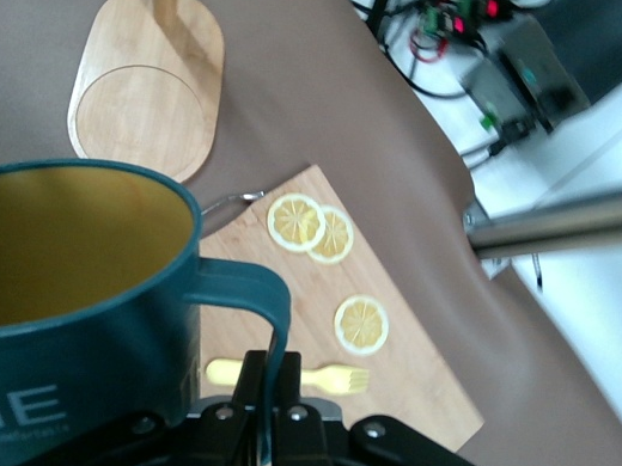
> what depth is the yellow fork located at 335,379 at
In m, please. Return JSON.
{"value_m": 0.449}
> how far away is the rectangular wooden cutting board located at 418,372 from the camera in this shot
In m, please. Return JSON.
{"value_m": 0.482}
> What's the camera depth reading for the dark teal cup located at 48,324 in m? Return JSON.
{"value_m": 0.091}
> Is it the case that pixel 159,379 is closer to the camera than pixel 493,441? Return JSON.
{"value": true}
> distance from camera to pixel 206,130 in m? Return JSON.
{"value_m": 0.458}
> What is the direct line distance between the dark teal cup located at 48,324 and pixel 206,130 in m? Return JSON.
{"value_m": 0.389}
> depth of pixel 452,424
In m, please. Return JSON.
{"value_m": 0.487}
